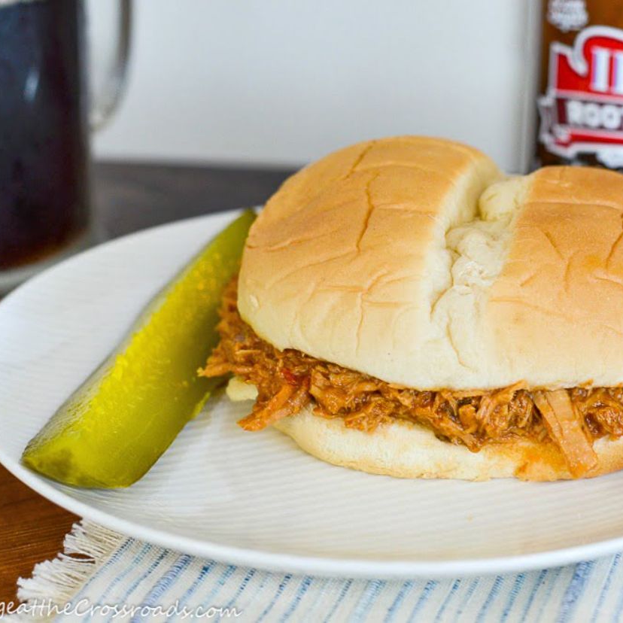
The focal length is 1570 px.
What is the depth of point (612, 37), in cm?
44.8
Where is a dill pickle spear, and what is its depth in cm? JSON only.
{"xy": [144, 378], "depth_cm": 36.6}
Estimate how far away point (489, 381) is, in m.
0.34
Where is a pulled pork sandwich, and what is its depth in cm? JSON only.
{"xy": [472, 317], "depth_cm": 33.8}
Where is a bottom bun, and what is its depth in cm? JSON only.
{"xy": [455, 459], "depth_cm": 34.6}
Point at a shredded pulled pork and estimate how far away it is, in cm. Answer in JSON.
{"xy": [467, 406], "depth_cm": 34.0}
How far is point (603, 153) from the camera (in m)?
0.46
